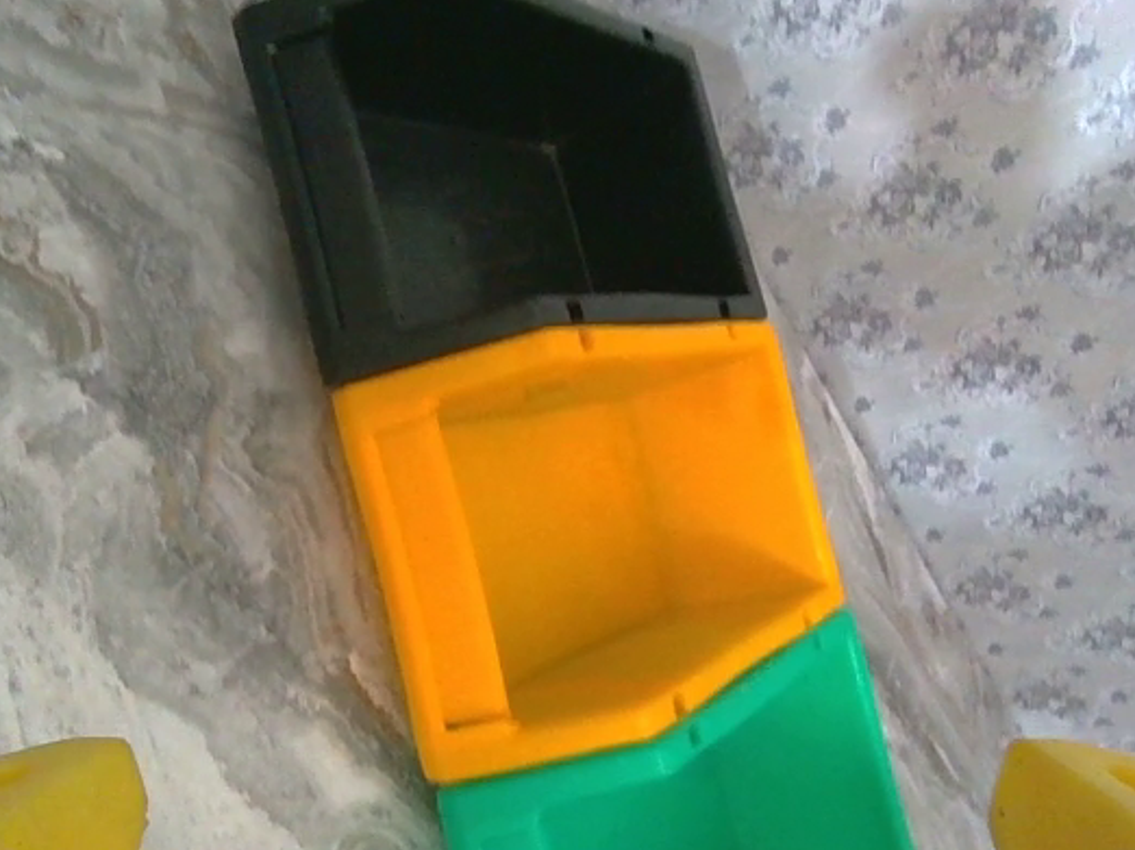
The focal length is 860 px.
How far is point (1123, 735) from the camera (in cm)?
63.3
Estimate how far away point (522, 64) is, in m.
0.319
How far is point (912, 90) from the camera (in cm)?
43.3
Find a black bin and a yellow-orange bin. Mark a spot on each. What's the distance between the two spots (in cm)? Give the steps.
Black bin: at (492, 148), depth ~ 37.1 cm
Yellow-orange bin: at (590, 503), depth ~ 36.5 cm
Gap across the image ~ 16.0 cm
Depth gap = 37.1 - 36.5 = 0.6 cm
Distance = sqrt(gap across the image**2 + depth gap**2) = sqrt(16.0**2 + 0.6**2) = 16.0 cm
